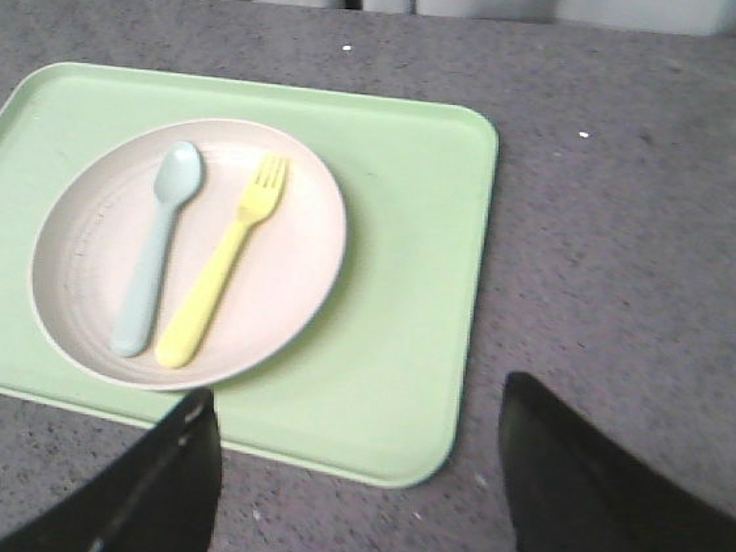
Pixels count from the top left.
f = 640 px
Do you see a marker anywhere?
no
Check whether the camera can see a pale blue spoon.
yes
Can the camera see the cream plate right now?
yes
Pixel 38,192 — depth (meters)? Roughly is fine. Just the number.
0.46
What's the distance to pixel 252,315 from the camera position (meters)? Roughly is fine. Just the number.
0.40
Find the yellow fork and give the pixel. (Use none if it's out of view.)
219,274
